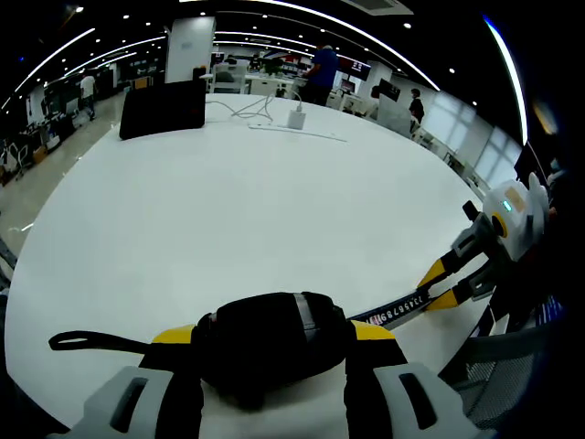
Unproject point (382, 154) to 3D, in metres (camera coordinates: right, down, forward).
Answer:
(0.341, -0.260, 0.553)

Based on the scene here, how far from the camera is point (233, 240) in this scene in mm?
199

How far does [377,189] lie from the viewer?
35.1cm

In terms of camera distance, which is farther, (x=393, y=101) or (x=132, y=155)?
(x=393, y=101)

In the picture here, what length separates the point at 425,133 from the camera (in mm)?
3712

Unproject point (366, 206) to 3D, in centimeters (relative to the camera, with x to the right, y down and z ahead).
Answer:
(14.0, -4.2, 29.7)

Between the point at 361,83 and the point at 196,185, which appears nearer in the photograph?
the point at 196,185

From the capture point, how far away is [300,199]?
26.9 centimetres

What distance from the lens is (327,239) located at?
0.23 metres

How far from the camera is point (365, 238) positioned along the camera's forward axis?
0.24 meters

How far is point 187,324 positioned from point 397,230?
12.06 inches

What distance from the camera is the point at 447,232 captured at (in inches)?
12.69

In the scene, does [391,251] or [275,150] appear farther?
[275,150]

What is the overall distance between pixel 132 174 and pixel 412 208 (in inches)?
20.88

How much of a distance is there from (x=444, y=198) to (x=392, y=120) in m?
1.12

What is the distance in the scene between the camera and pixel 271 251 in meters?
0.20

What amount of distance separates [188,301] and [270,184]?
19.7cm
